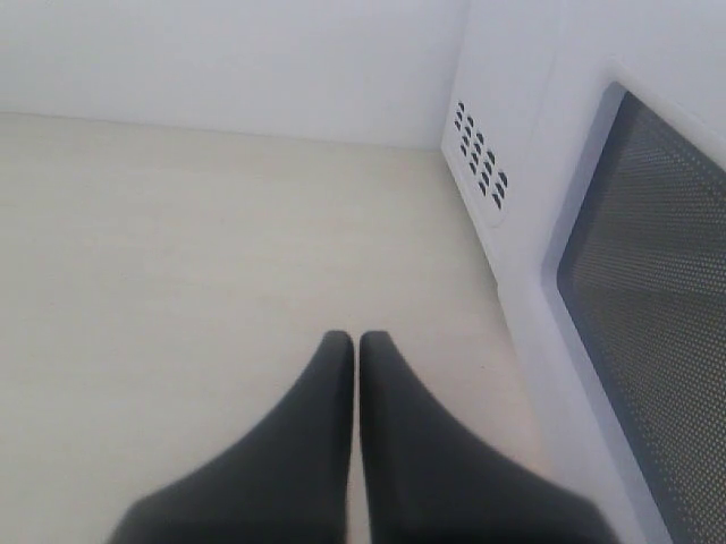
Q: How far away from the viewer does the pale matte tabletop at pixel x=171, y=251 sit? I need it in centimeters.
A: 45.9 cm.
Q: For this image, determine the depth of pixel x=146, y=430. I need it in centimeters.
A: 31.5 cm.
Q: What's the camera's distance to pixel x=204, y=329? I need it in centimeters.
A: 38.7 cm.
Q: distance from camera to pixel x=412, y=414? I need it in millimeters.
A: 80 mm.
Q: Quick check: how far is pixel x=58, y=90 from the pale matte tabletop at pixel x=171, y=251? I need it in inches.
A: 12.1 in.
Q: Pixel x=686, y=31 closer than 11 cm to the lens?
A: No.
